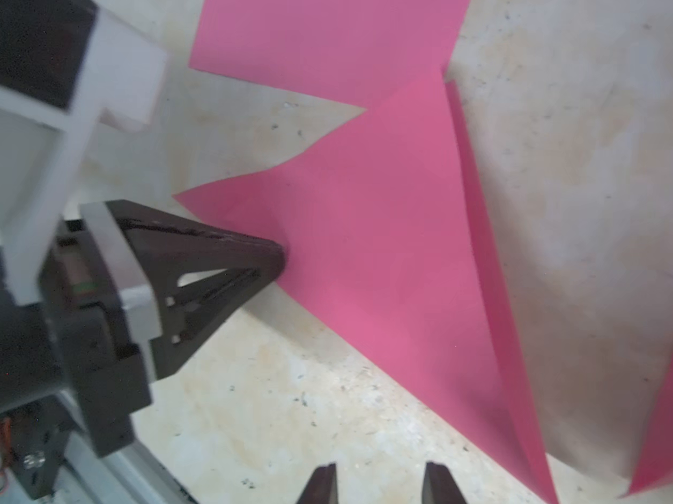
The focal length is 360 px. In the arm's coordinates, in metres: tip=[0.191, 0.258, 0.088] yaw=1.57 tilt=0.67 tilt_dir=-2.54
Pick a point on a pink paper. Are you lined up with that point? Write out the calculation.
Pink paper: pixel (374, 204)
Spot straight below the gripper: (454, 398)
Offset right in the image: about -0.041 m
Offset up in the image: about 0.087 m
Image right, in the arm's axes = (cos(yaw), sin(yaw)) = (cos(1.57), sin(1.57)) = (0.001, 1.000)
Image up, in the arm's axes = (-sin(yaw), cos(yaw)) = (-1.000, 0.001)
Move = offset right * image right + offset up * image up = -0.041 * (0.001, 1.000) + 0.087 * (-1.000, 0.001) = (-0.087, -0.041) m
Goal = tip + move = (0.191, 0.258) + (-0.087, -0.041) = (0.104, 0.217) m
Distance to move = sqrt((-0.087)^2 + (-0.041)^2) = 0.096 m
Lined up (within 0.02 m)? 0.096 >= 0.02, so no
